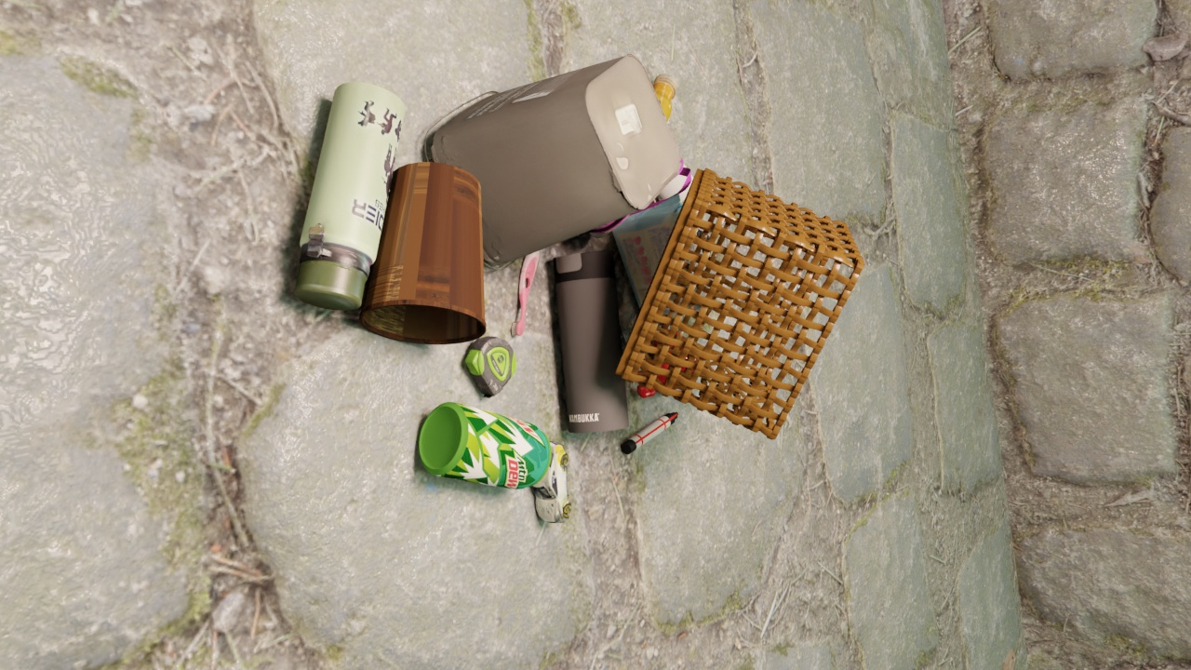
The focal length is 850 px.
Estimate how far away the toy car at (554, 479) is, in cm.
109.2
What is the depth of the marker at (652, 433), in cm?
129.7
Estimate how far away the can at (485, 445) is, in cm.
99.1
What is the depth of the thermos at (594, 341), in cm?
115.2
